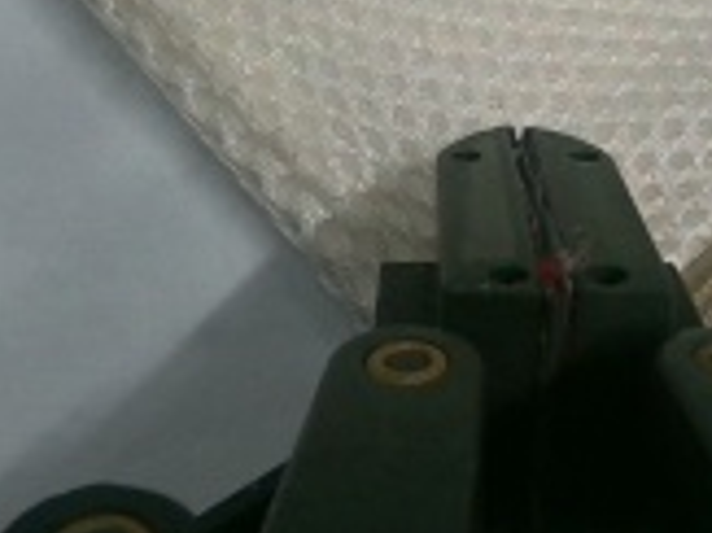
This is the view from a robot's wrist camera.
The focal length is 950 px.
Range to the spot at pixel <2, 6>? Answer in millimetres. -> Roughly 107 mm from the viewpoint.
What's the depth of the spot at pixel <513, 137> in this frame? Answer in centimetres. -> Around 9.6 cm.
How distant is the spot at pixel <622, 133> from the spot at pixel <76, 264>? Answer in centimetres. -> About 6.0 cm, straight-line.
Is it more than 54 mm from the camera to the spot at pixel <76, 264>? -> yes
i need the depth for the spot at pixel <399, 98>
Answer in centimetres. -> Maybe 9.8 cm.
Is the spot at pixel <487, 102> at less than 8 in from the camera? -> yes
